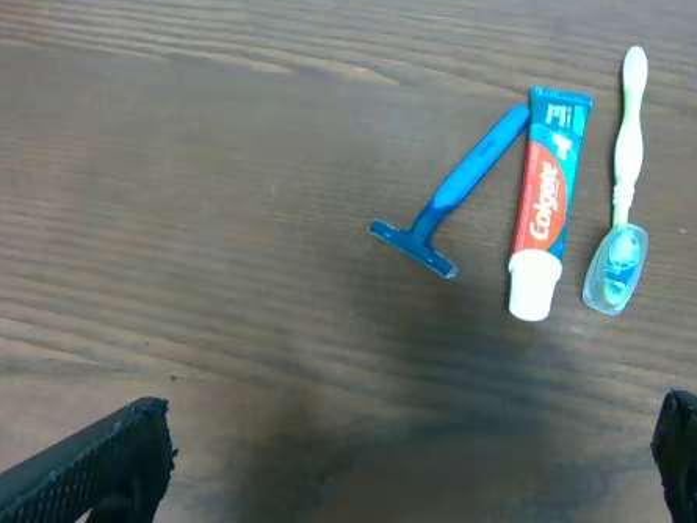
Q1. Would a small leftward shift of the gripper, as seen by the wrist camera, take it toward or away from the toothpaste tube?
A1. Away from

Q2. If the toothpaste tube must end up exactly halfway across the photo, which way does it travel, left or right?
A2. Left

